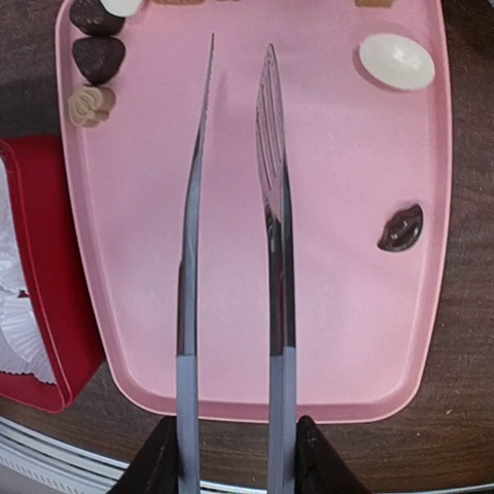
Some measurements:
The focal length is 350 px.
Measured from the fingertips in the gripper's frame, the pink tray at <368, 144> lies 7.2 cm right, 6.7 cm up and 11.9 cm forward.
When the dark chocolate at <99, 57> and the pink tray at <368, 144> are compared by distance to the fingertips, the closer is the pink tray.
